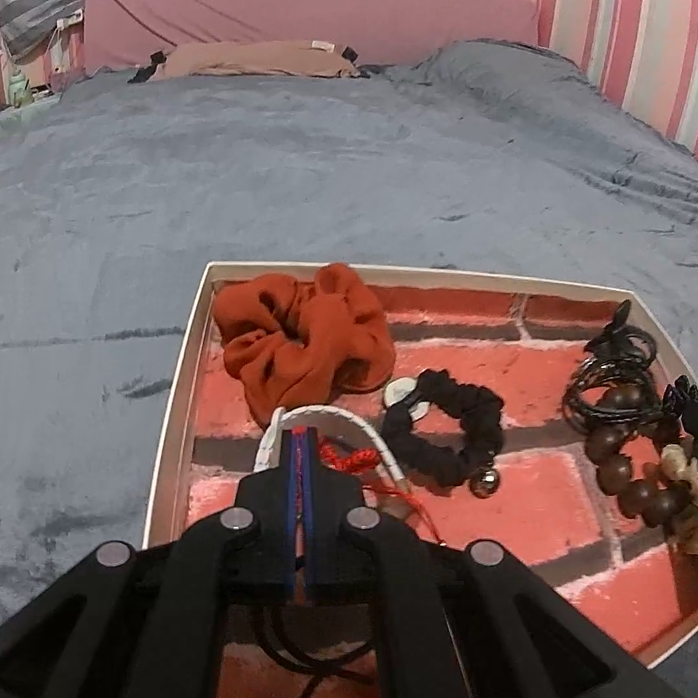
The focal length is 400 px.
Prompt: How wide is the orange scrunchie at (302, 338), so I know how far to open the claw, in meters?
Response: 0.089 meters

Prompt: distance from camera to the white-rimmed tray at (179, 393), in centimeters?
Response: 16.1 centimeters

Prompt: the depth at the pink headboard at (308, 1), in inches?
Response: 45.2 inches

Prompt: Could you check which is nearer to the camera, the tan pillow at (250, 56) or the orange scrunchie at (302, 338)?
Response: the orange scrunchie

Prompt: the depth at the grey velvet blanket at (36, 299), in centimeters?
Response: 24.2 centimeters

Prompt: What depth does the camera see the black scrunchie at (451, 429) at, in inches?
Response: 7.3 inches

